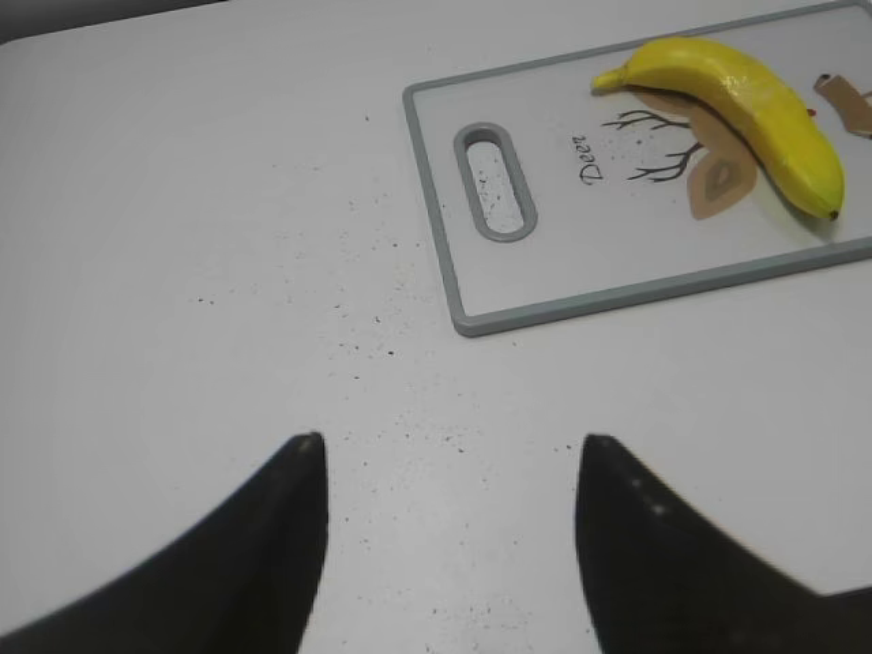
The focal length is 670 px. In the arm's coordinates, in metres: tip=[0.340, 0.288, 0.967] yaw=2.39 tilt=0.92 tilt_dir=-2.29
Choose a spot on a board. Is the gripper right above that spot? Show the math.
Board: at (457, 292)
Spot straight below the gripper: (465, 638)
Offset right in the image: about -0.003 m
Offset up in the image: about 0.186 m
Image right, in the arm's axes = (cos(yaw), sin(yaw)) = (cos(2.39), sin(2.39)) = (-0.731, 0.683)
Image up, in the arm's axes = (-sin(yaw), cos(yaw)) = (-0.683, -0.731)
Move = offset right * image right + offset up * image up = -0.003 * (-0.731, 0.683) + 0.186 * (-0.683, -0.731) = (-0.125, -0.138) m
Goal = tip + move = (0.340, 0.288) + (-0.125, -0.138) = (0.215, 0.150) m
Length of the move = sqrt((-0.125)^2 + (-0.138)^2) = 0.186 m
Lined up (within 0.02 m)? 0.186 >= 0.02, so no
